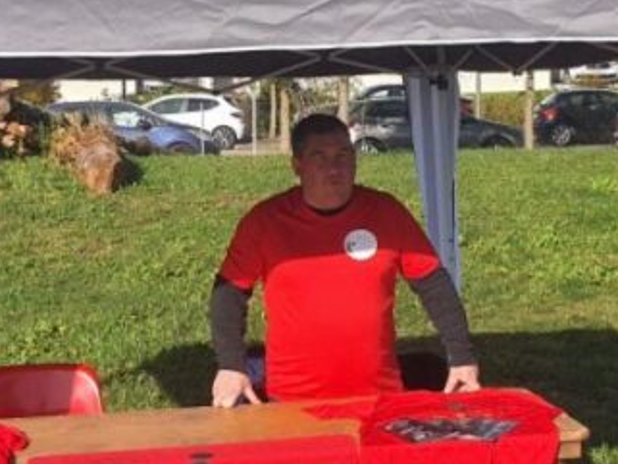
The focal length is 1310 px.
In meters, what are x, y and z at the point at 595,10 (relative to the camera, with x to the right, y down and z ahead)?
(0.74, -0.57, 3.32)

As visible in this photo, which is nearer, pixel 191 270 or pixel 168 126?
pixel 191 270

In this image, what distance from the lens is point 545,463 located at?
348cm

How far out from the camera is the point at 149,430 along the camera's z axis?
3.79 metres

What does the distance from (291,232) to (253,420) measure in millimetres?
634

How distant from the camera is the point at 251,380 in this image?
176 inches

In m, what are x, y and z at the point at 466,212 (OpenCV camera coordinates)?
(1.50, -0.19, 12.42)

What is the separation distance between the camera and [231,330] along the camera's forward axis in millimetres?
4181

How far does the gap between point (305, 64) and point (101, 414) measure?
2017 mm

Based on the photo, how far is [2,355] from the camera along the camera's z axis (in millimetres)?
7990

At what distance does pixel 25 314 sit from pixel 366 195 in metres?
5.23

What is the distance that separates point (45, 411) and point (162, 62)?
5.14 feet

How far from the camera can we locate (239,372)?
416 centimetres

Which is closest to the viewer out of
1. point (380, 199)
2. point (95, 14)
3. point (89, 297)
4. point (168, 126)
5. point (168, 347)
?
point (95, 14)

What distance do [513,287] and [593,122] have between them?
1591cm

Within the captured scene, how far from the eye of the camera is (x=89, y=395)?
14.6ft

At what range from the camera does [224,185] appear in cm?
1340

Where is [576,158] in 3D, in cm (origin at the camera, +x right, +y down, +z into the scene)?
(330, -90, 1602)

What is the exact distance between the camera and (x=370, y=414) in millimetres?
3841

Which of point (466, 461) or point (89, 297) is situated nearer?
point (466, 461)

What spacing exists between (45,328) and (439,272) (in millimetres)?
4833

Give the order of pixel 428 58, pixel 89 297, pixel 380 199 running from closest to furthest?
1. pixel 380 199
2. pixel 428 58
3. pixel 89 297

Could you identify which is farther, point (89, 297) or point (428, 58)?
point (89, 297)
